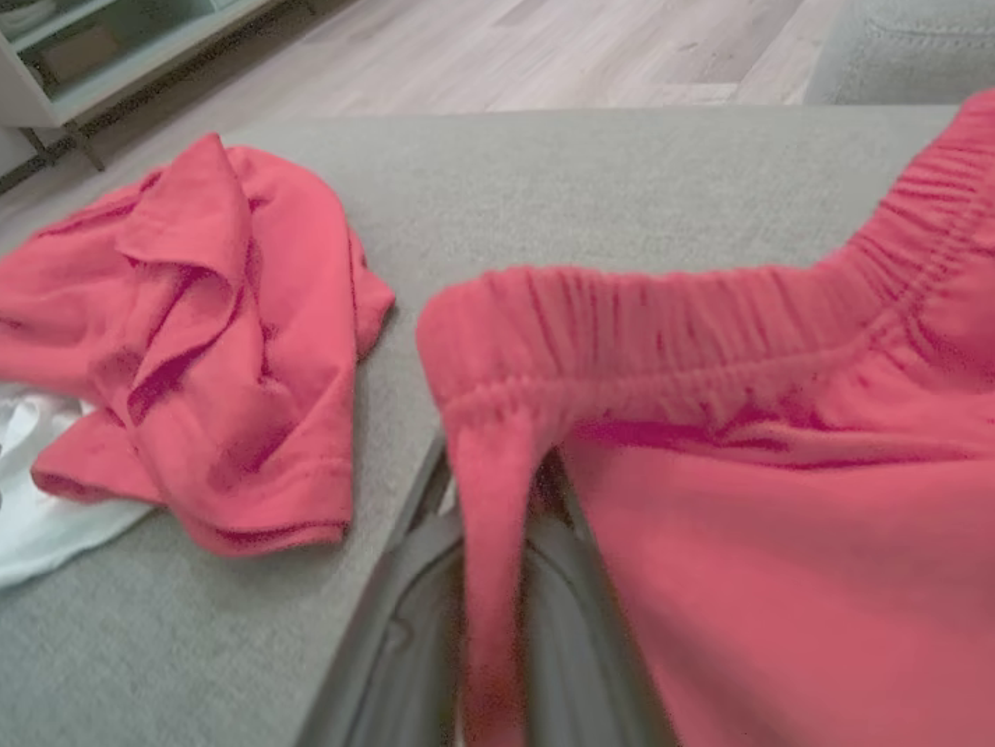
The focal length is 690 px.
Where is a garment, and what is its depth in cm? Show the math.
Pixel: (183, 307)
Endpoints: (34, 473), (378, 278)
Apparent span = sqrt((378 - 34)^2 + (473 - 278)^2) = 395 px
Actual span ≈ 12.5 cm
Distance from the camera = focal length * actual span / apparent span = 690 * 12.5 / 395 = 21.8 cm
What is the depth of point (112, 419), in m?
0.228
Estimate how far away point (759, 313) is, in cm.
12.2
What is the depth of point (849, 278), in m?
0.133
